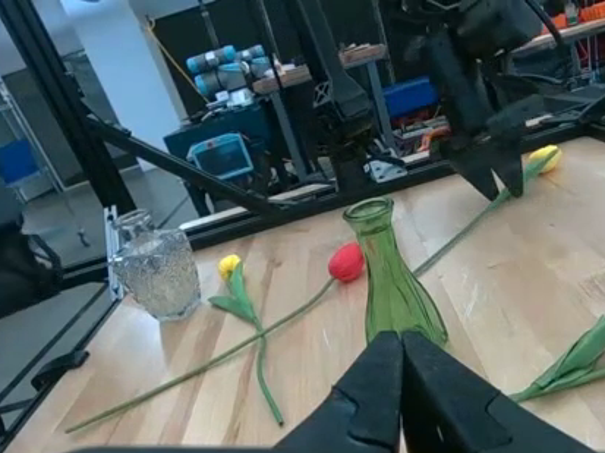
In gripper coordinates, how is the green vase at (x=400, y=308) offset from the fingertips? Right by 1.9 cm, down by 9.4 cm and forward by 21.5 cm.
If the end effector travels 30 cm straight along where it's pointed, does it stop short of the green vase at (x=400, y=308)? No.
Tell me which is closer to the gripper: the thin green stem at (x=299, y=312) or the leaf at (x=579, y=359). leaf
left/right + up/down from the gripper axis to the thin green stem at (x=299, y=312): Left by 7.3 cm and down by 16.0 cm.
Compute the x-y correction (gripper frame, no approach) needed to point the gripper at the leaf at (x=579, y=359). Right by 13.1 cm and down by 10.7 cm.
